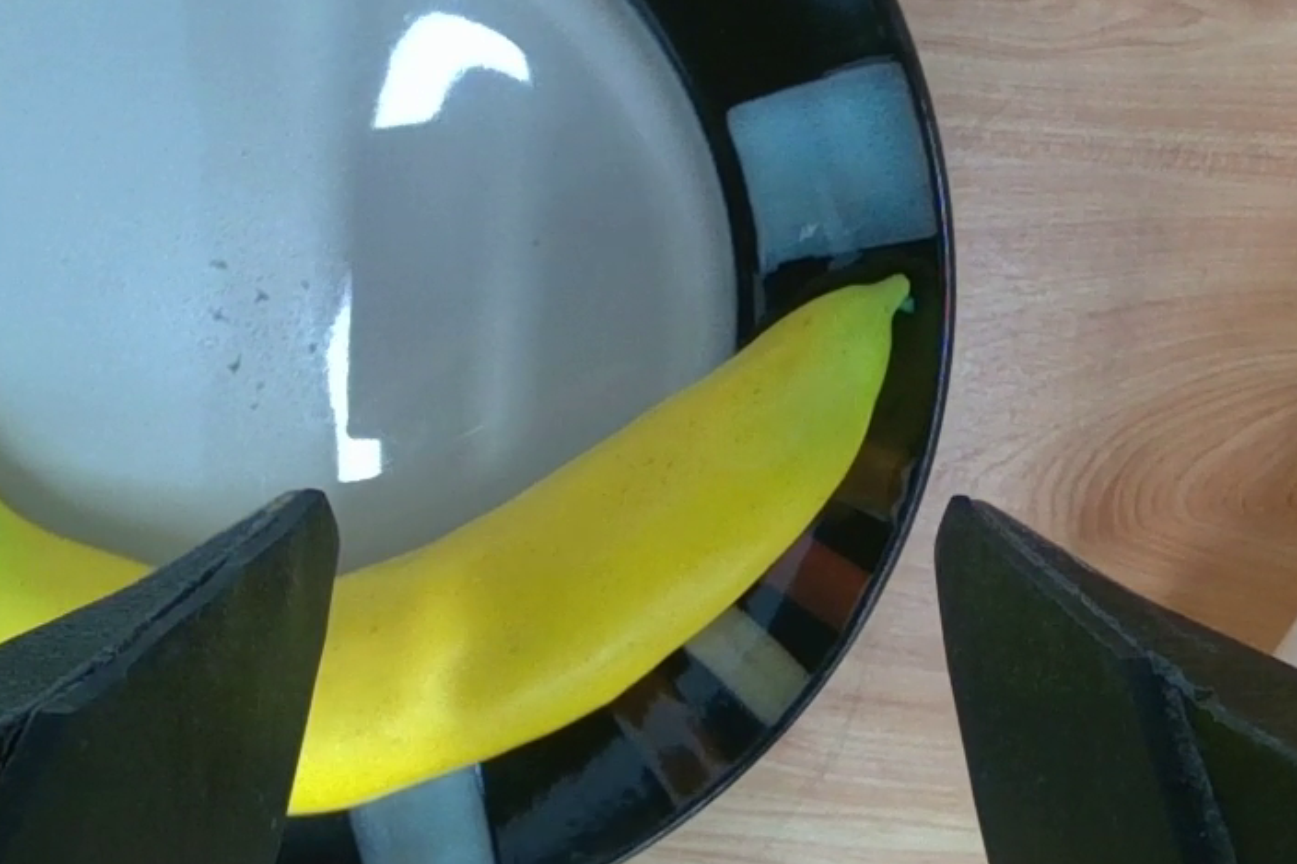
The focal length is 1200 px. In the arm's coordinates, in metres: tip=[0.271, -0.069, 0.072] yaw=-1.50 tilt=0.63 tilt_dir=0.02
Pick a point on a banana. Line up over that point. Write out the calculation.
Banana: pixel (555, 586)
Where the gripper would land: (628, 445)
Gap right in the picture ≈ -0.011 m
Gap up in the picture ≈ -0.019 m
Picture right, in the arm's axes = (cos(yaw), sin(yaw)) = (cos(-1.50), sin(-1.50)) = (0.071, -0.997)
Picture up, in the arm's axes = (-sin(yaw), cos(yaw)) = (0.997, 0.071)
Move = gap right · picture right + gap up · picture up = -0.011 · (0.071, -0.997) + (-0.019) · (0.997, 0.071) = (-0.020, 0.010) m
Target = tip + move = (0.271, -0.069) + (-0.020, 0.010) = (0.251, -0.059) m
Distance to move = √((-0.020)² + 0.010²) = 0.022 m
Lined up before moving (within 0.02 m)? 0.022 ≥ 0.02, so no
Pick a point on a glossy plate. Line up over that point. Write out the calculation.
Glossy plate: pixel (275, 229)
Where the gripper would land: (628, 445)
Gap right in the picture ≈ -0.058 m
Gap up in the picture ≈ 0.030 m
Picture right, in the arm's axes = (cos(yaw), sin(yaw)) = (cos(-1.50), sin(-1.50)) = (0.071, -0.997)
Picture up, in the arm's axes = (-sin(yaw), cos(yaw)) = (0.997, 0.071)
Move = gap right · picture right + gap up · picture up = -0.058 · (0.071, -0.997) + 0.030 · (0.997, 0.071) = (0.026, 0.060) m
Target = tip + move = (0.271, -0.069) + (0.026, 0.060) = (0.297, -0.009) m
Distance to move = √(0.026² + 0.060²) = 0.065 m
Lined up before moving (within 0.02 m)? 0.065 ≥ 0.02, so no
